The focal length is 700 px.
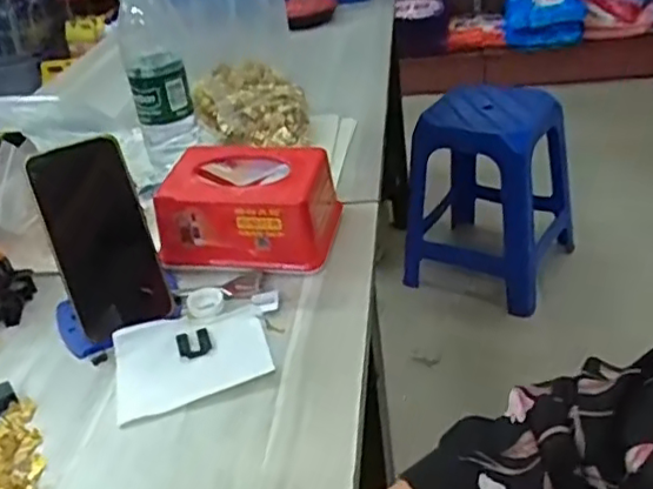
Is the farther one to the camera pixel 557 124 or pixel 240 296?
pixel 557 124

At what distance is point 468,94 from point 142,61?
3.381 ft

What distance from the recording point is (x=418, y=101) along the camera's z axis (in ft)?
8.47

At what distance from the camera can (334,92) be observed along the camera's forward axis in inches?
42.46

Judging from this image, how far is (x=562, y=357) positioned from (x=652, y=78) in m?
0.71

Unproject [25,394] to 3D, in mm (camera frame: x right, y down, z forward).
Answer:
(-229, 114, 531)

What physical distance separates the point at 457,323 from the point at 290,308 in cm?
110.4

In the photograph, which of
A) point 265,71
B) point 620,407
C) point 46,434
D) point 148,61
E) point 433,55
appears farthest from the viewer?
point 433,55

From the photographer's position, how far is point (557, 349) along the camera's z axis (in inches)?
57.85

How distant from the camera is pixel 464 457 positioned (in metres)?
0.34

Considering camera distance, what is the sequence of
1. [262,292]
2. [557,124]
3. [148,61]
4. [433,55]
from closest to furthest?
[262,292] → [148,61] → [557,124] → [433,55]

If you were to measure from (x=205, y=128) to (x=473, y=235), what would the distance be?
53.97 inches

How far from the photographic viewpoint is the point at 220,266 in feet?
2.08

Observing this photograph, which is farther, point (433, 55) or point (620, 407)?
point (433, 55)

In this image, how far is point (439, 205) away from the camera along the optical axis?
1.91m

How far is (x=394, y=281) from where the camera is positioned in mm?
1835

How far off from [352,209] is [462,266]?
43.78 inches

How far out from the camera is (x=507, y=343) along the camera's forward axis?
5.009ft

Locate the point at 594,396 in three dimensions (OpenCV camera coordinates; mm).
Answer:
(124, 70, 322)

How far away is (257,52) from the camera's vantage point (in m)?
0.92

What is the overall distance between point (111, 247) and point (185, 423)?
168 mm

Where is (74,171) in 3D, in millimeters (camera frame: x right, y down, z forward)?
(-199, -58, 552)

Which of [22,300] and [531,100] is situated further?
[531,100]
